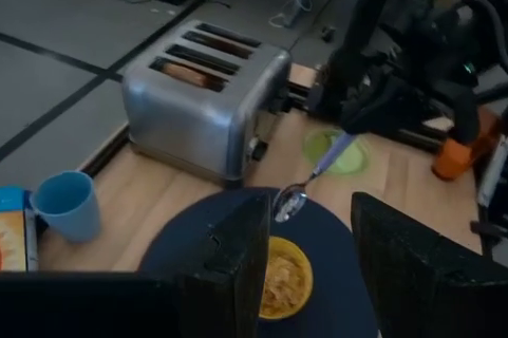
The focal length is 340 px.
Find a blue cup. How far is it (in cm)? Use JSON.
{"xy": [64, 202], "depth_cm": 52.0}
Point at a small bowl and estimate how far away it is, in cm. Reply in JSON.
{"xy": [280, 244], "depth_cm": 53.8}
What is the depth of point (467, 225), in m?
0.684
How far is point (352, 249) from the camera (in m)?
0.605
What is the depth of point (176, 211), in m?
0.608
